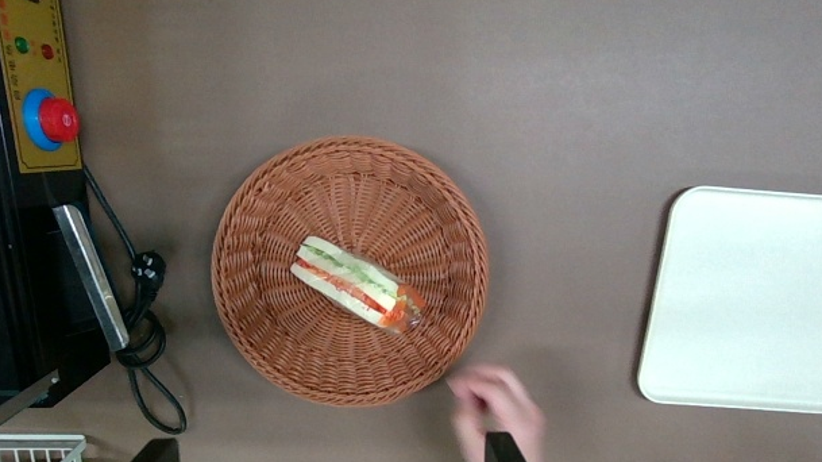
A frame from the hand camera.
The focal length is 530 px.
Which direction, up or down in its own view, must the hand go to point right at the round reddish-brown basket at (362, 193)?
Up
Going 90cm along the direction the fingers point: short of the round reddish-brown basket at (362, 193) still?
No
